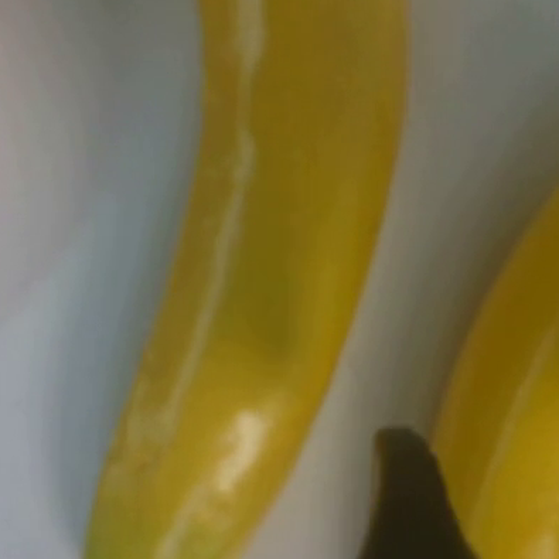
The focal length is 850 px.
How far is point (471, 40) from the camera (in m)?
0.183
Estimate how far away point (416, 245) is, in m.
0.188
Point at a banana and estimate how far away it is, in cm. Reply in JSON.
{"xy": [304, 53], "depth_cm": 15.4}
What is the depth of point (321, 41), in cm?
15.4
